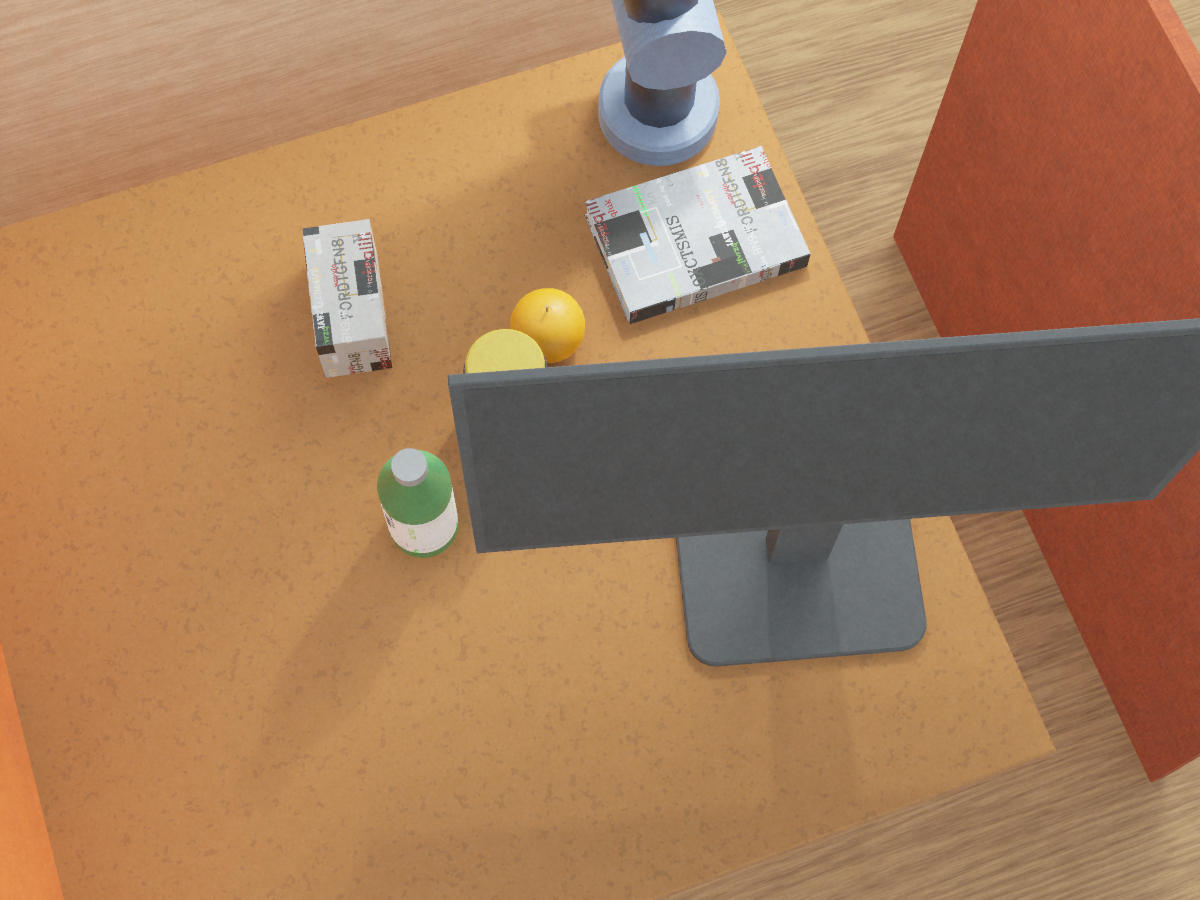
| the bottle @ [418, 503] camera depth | 1.51 meters. |
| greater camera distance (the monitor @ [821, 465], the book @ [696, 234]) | The book. |
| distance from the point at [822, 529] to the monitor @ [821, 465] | 0.19 meters. |
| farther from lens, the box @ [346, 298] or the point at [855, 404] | The box @ [346, 298]. |
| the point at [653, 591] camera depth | 1.62 meters. |
